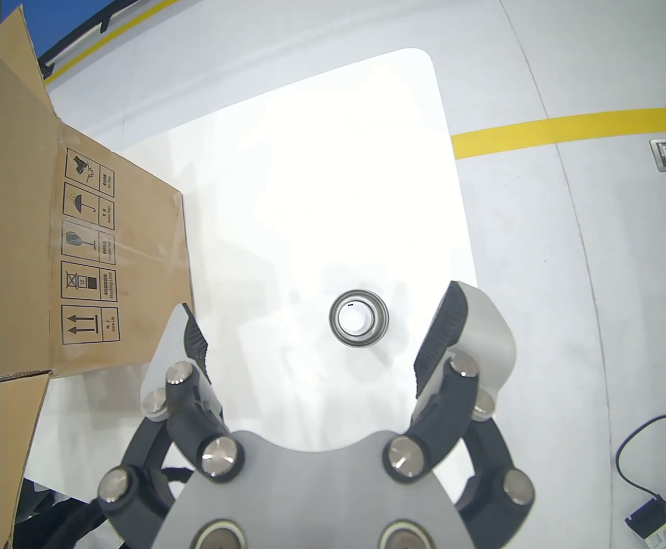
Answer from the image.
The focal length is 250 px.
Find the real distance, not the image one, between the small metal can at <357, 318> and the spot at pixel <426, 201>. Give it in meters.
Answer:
Looks like 0.167 m.
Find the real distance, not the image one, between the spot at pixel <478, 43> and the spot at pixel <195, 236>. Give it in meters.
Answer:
Looks like 1.346 m.
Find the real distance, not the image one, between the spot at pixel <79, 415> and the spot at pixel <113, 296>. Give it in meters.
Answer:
Looks like 0.308 m.
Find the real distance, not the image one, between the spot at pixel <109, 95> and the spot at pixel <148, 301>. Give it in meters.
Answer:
Looks like 2.062 m.
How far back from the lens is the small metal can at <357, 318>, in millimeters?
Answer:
Looks like 181 mm.
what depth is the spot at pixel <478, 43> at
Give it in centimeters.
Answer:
About 91.8 cm.
